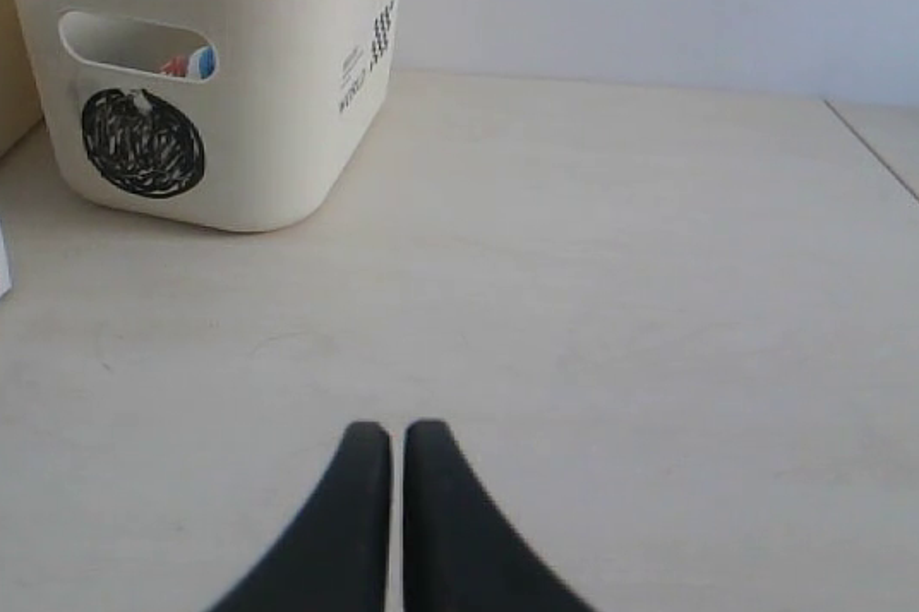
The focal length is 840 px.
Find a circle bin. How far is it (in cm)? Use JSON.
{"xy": [266, 117], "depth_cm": 41.5}
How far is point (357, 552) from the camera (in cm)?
8.2
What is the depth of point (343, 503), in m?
0.09
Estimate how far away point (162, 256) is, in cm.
44.3
